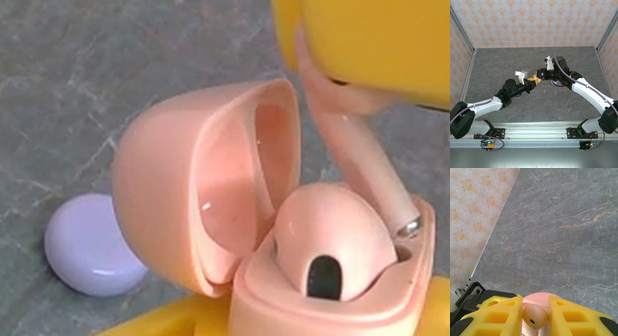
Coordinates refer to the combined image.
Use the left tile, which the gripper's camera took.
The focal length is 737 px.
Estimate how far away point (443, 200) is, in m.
0.543
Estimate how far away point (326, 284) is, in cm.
7.4
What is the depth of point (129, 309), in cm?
33.0
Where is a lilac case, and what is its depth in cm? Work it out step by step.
Location: (92, 245)
Edge pixels: (65, 204), (112, 295)
Span in the image = √((112 - 65)² + (295 - 204)²) = 102 px
True span ≈ 4.6 cm
Distance from the camera = focal length · true span / span in the image = 737 · 4.6 / 102 = 33.2 cm
